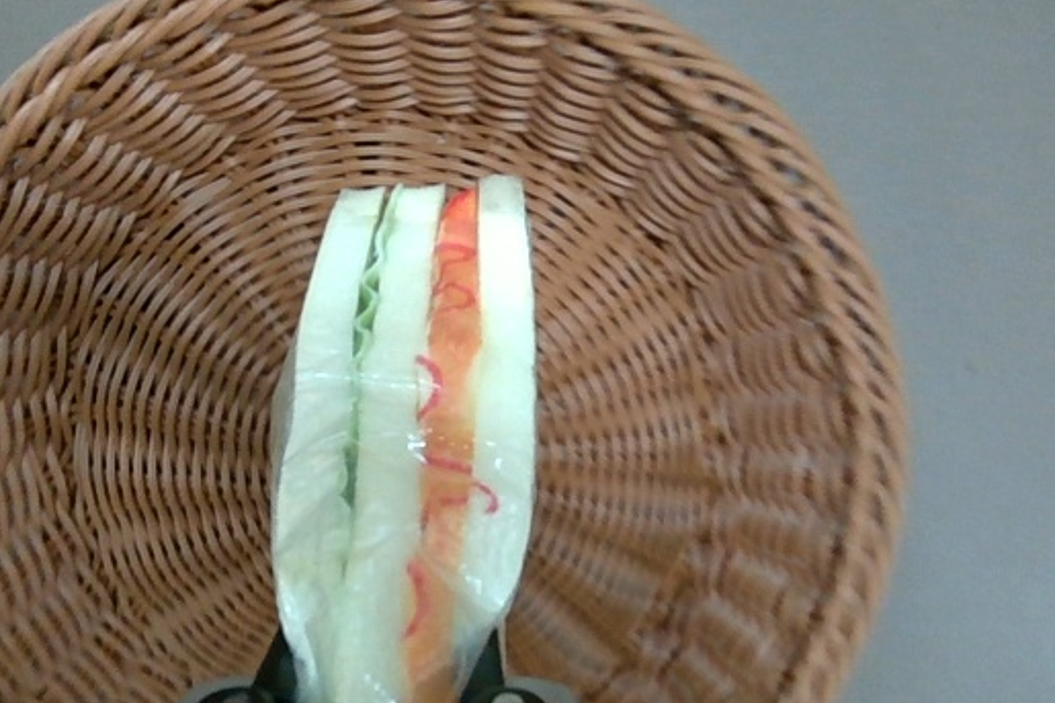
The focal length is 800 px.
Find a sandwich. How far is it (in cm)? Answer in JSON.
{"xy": [406, 482], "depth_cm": 14.4}
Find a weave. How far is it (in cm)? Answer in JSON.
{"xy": [58, 402], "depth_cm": 26.3}
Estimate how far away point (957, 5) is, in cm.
25.7
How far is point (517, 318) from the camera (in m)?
0.157
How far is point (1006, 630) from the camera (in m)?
0.294
